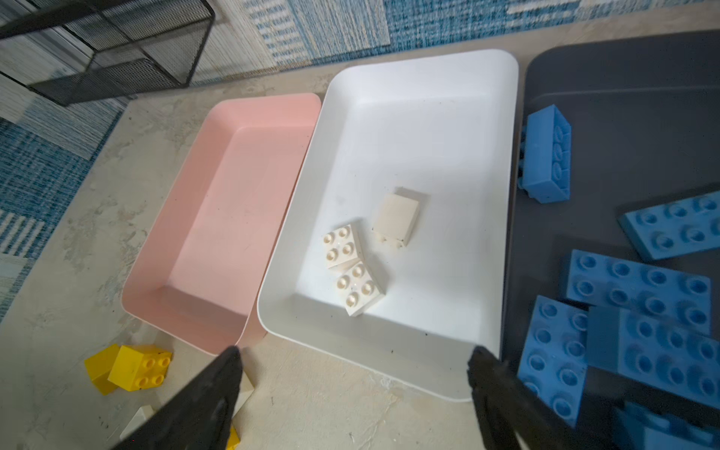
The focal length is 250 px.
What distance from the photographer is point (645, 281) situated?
0.153 m

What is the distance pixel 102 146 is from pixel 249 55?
0.442 meters

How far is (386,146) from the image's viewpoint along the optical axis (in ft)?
0.919

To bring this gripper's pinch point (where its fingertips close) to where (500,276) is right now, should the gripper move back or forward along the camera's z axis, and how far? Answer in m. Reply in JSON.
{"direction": "forward", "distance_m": 0.071}

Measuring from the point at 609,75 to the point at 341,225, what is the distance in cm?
26.2

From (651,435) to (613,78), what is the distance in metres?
0.240

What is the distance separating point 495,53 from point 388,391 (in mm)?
286

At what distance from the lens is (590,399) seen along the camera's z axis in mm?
158

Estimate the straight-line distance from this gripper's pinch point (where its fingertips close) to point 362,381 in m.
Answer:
0.135

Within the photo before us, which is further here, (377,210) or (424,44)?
(424,44)

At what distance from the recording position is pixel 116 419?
0.277m

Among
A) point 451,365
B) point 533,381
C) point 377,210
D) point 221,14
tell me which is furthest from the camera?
point 221,14

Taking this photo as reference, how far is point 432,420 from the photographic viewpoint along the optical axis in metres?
0.183

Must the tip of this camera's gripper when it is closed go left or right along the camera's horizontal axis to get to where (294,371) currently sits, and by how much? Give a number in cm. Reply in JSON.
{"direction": "left", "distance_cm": 5.5}

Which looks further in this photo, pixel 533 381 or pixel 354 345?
pixel 354 345

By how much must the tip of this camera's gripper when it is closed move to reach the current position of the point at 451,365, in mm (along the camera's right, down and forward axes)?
(72, 49, 94)

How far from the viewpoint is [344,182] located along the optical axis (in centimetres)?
28.2

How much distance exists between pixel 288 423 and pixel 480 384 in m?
0.195

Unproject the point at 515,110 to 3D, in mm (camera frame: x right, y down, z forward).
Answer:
(128, -84, 203)

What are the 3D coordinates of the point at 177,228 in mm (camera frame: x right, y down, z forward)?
(-230, 7, 327)

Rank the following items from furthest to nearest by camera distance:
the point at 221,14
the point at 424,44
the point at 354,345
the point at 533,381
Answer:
the point at 221,14
the point at 424,44
the point at 354,345
the point at 533,381

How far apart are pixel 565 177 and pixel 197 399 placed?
0.831 ft

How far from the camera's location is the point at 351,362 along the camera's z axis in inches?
6.93

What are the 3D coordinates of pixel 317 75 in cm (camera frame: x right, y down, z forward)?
(-5.6, -19.9, 36.7)

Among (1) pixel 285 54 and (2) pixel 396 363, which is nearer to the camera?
(2) pixel 396 363

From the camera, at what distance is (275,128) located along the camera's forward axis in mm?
356

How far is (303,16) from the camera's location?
0.349 meters
